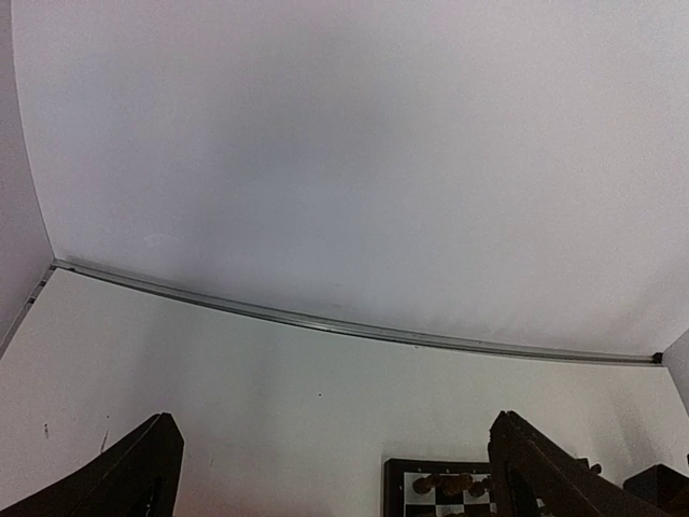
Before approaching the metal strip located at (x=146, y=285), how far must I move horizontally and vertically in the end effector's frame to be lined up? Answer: It's 23.4 centimeters to the left and 12.8 centimeters down.
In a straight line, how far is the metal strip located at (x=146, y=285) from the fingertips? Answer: Distance is 39.8 centimeters.
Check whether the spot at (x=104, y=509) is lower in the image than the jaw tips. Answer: Yes.
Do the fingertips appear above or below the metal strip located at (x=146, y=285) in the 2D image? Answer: The fingertips appear below the metal strip located at (x=146, y=285) in the 2D image.
